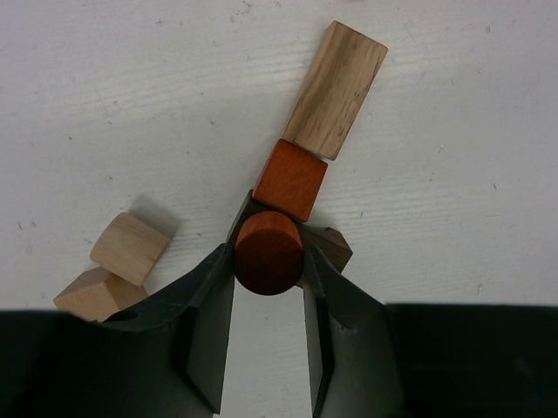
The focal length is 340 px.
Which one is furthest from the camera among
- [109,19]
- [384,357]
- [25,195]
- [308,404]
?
[308,404]

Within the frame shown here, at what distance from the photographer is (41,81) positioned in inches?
6.68

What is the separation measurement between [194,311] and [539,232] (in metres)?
0.221

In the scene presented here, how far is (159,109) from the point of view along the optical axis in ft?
0.579

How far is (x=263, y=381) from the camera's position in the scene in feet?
0.759

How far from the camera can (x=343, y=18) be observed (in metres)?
0.169

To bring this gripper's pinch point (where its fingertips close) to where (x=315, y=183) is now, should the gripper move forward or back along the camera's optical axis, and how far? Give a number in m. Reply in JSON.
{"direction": "forward", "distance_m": 0.028}

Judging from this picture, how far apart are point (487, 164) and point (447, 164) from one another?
0.024 meters

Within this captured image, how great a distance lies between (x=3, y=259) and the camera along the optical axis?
0.641 feet

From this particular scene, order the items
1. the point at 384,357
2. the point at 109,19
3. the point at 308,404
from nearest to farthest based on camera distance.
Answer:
the point at 384,357 → the point at 109,19 → the point at 308,404

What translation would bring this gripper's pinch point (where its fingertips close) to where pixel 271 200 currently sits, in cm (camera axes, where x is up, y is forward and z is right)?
(3.0, 1.9, 0.2)

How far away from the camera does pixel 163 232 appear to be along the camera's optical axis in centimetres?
19.6

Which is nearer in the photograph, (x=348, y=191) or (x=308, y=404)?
(x=348, y=191)

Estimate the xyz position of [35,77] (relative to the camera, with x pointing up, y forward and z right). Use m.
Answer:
(0.067, 0.169, -0.126)

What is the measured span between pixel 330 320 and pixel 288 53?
5.75 inches

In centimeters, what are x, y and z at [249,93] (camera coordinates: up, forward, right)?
(6.2, 17.7, -1.8)

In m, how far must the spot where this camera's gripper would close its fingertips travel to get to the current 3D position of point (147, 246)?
0.067

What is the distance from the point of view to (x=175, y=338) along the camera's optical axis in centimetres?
7.5

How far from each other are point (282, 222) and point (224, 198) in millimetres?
58

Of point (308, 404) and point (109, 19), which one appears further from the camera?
point (308, 404)

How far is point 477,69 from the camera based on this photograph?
18.0cm

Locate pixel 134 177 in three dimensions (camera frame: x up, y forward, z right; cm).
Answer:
(1.9, 18.6, -8.2)

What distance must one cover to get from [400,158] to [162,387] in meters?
0.166

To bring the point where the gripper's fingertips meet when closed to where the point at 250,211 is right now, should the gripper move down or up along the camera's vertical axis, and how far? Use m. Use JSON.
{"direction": "up", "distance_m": 0.025}

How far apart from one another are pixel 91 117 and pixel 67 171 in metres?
0.033

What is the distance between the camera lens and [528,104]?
7.35 inches

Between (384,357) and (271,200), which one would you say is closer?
(384,357)
